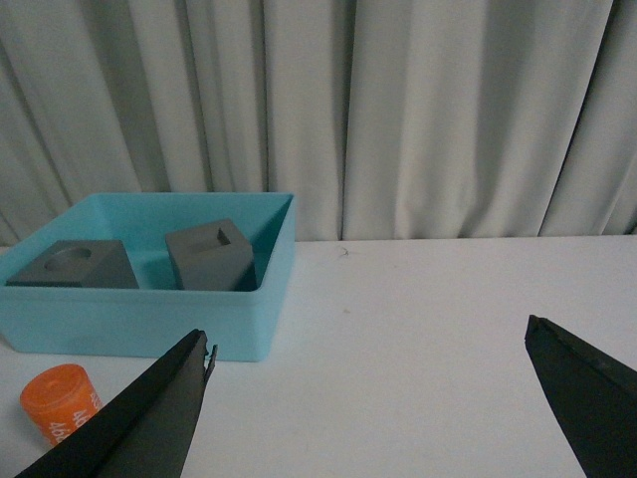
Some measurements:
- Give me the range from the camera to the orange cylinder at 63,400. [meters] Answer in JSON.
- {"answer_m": 0.305}
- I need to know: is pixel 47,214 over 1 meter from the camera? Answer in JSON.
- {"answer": false}
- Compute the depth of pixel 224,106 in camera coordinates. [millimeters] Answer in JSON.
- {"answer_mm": 526}
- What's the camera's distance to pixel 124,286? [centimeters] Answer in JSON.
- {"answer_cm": 51.9}
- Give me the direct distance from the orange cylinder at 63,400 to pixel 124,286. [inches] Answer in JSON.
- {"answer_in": 9.1}
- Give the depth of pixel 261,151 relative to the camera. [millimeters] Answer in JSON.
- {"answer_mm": 578}
